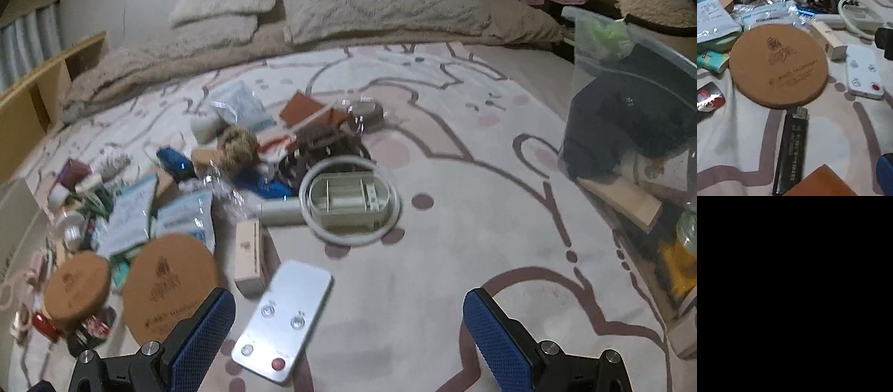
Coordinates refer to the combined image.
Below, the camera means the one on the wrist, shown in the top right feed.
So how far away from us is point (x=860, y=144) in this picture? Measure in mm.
177 mm

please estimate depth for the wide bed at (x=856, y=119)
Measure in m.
0.194 m

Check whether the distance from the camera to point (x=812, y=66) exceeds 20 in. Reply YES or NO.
NO

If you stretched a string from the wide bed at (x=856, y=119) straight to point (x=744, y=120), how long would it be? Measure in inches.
3.9 in

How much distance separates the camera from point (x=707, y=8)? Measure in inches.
9.4 in

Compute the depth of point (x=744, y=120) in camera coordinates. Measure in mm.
178 mm

